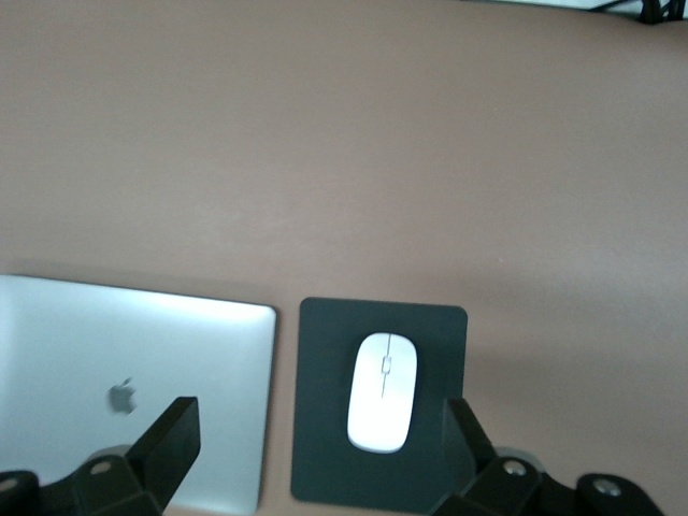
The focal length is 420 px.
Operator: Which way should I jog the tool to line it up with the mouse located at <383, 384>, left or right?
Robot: Right.
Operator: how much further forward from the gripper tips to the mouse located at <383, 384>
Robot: 8.8 in.
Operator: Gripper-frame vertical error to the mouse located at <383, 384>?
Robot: 2.9 in down.
